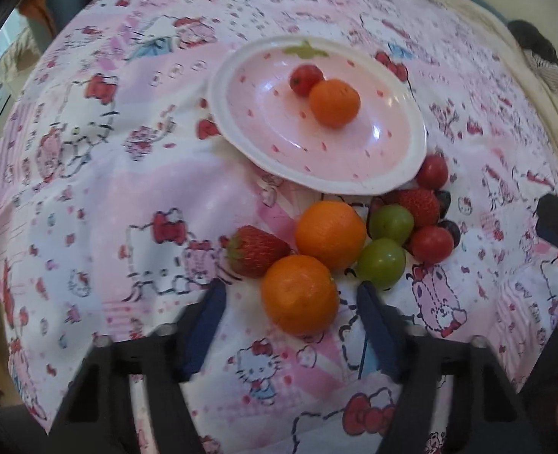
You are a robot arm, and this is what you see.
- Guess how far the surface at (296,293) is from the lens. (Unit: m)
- 0.107m.
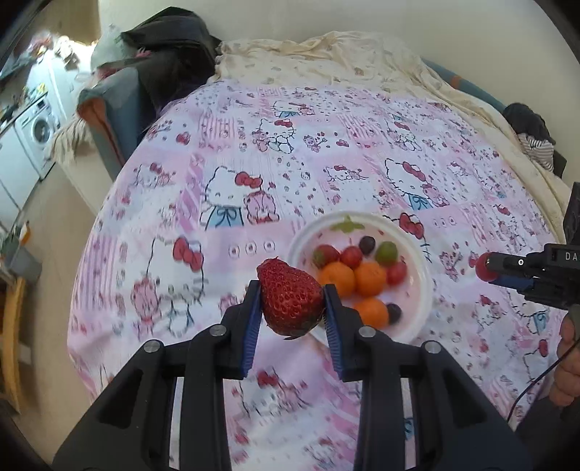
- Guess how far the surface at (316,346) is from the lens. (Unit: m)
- 0.213m.
